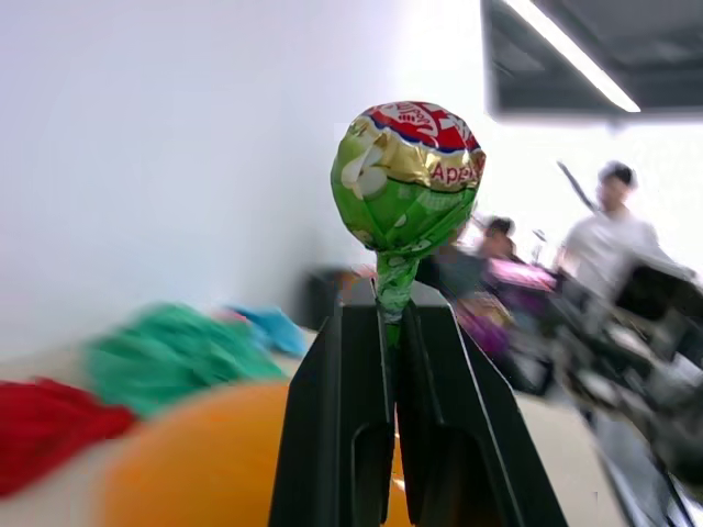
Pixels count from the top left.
> how far away is the surface at (x=402, y=284) from the camera in this shot
No need to be exact. Tell me briefly.
8 centimeters, roughly.
> In this picture, how far from the camera is the surface at (x=701, y=338)? No need to be exact. Tell me briefly.
Roughly 23 centimeters.
> How much distance lies between the surface at (x=701, y=338) and the surface at (x=503, y=400), point to point? No need to be exact. Tell me briefly.
Best guess: 24 centimeters.
> Range to the surface at (x=265, y=321)? No need to be exact. Answer in a sentence.
I'd say 87 centimeters.
